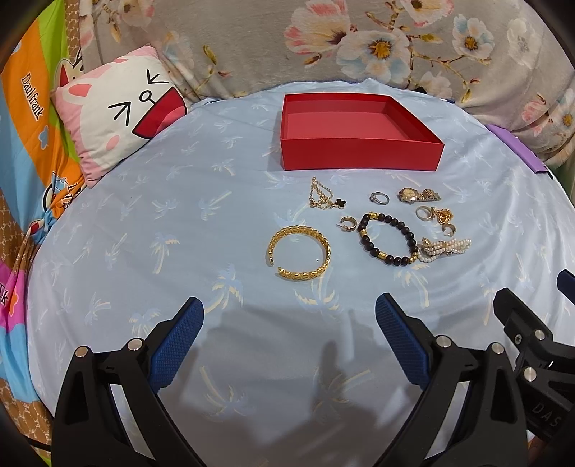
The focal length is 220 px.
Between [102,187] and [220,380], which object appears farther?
[102,187]

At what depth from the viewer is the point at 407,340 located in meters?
0.07

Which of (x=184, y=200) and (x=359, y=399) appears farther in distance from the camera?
(x=184, y=200)

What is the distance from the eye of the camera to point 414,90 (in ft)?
1.67

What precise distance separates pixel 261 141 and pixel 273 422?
15.54 inches

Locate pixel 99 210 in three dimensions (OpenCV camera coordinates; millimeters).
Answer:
(-348, -42, 297)

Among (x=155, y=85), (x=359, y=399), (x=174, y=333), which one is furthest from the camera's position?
(x=155, y=85)

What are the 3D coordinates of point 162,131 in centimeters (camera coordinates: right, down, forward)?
(-32.8, -26.6, 46.9)

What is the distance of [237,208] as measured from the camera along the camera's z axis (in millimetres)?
258

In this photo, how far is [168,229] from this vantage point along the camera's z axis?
0.804 ft

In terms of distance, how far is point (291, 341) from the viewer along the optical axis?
0.15 meters

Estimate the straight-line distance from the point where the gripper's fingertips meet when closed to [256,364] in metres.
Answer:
0.07

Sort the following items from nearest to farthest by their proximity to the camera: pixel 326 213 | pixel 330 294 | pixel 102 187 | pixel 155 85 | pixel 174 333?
pixel 174 333
pixel 330 294
pixel 326 213
pixel 102 187
pixel 155 85

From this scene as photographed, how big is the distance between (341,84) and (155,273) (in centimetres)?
63.8

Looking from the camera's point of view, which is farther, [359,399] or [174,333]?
[359,399]

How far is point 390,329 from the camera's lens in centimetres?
9.3

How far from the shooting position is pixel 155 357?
6.1cm

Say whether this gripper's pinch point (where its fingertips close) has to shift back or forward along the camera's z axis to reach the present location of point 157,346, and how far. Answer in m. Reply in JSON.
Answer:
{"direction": "back", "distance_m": 0.064}

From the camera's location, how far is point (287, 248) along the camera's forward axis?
0.699 ft

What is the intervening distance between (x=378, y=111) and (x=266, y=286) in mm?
466

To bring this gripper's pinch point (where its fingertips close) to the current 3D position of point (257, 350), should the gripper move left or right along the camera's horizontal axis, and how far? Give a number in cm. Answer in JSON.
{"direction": "left", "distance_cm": 2.3}

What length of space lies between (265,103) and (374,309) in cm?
50.6

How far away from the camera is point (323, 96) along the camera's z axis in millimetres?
411

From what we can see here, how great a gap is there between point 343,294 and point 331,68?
0.62 m

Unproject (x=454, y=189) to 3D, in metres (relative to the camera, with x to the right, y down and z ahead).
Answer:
(0.245, -0.064, 0.252)

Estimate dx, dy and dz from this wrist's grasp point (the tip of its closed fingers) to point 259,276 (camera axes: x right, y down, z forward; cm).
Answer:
(-2.5, 0.4, 6.4)

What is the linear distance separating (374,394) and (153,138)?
64.9 cm
